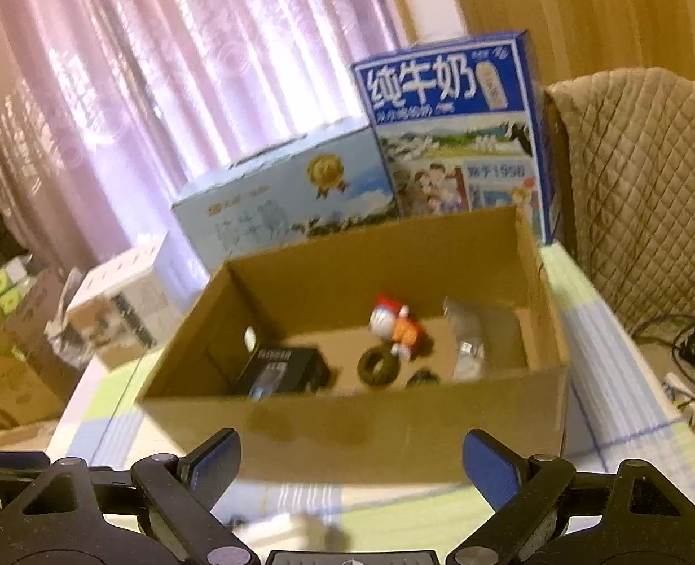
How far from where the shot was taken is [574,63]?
51.7 centimetres

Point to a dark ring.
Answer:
(377, 366)

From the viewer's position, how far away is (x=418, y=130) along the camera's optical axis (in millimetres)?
522

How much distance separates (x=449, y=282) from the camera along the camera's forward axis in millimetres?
443

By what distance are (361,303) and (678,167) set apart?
59.5 cm

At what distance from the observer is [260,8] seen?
3.818ft

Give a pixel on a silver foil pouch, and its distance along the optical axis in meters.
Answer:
(469,348), 0.342 meters

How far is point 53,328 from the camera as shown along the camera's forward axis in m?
1.040

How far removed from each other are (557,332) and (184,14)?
4.854 ft

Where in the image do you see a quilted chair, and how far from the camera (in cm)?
[652,187], 55.5 cm

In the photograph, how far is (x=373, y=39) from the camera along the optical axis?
1200 millimetres

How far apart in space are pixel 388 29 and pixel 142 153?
3.183ft

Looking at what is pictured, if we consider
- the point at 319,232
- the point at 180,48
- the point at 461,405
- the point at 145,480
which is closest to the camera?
the point at 145,480

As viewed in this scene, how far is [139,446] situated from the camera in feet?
1.504

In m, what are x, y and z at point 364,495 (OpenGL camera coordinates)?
(0.014, -0.178, -0.323)

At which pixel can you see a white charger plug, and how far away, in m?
[286, 531], 0.256 m

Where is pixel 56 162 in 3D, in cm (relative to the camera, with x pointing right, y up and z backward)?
(-117.9, 52.8, -137.7)

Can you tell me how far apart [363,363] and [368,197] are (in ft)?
0.732

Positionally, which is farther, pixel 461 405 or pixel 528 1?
pixel 528 1

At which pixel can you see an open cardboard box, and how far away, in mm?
(353, 430), 274 mm

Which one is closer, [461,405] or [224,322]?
[461,405]

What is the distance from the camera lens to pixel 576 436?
0.980 feet
